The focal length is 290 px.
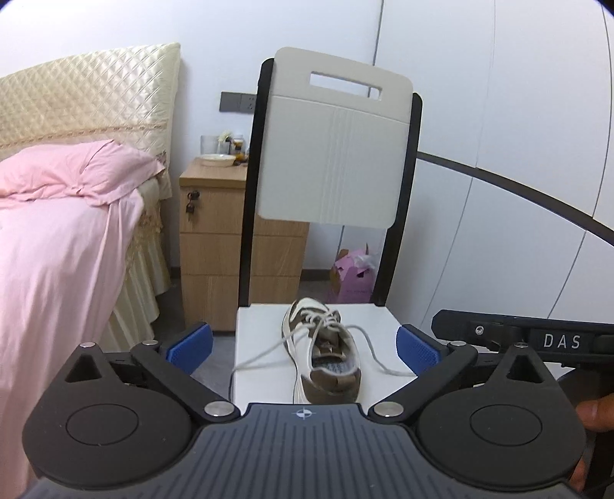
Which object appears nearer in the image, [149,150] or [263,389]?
[263,389]

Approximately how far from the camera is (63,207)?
0.463m

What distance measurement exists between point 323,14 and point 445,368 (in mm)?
1399

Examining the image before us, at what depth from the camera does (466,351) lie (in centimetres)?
8.2

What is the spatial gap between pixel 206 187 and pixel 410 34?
94.6 cm

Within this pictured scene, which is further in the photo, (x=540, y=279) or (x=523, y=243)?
(x=523, y=243)

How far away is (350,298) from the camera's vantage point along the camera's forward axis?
1.095 meters

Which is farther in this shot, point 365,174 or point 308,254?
point 308,254

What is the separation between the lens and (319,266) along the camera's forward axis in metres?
1.528

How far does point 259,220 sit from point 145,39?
37.67 inches

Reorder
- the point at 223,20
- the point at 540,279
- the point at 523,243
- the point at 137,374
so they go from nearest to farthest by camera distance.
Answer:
the point at 137,374 < the point at 540,279 < the point at 523,243 < the point at 223,20

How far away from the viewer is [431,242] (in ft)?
2.654

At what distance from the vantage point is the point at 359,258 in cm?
108.5

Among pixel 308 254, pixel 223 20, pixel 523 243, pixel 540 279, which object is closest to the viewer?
pixel 540 279

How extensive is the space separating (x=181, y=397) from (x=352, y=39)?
141.8 centimetres

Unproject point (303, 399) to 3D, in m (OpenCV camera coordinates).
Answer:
(0.000, 0.192, 0.355)

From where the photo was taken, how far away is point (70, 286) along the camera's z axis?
35.0cm

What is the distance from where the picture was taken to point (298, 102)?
478 mm

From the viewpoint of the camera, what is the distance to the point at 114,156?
2.076 ft

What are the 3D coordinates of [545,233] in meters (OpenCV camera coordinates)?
(0.494, -0.048, 0.432)

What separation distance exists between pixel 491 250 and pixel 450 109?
428 millimetres

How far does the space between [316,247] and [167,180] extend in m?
0.796

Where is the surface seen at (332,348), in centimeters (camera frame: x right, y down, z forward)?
(4.3, 13.6, 41.1)
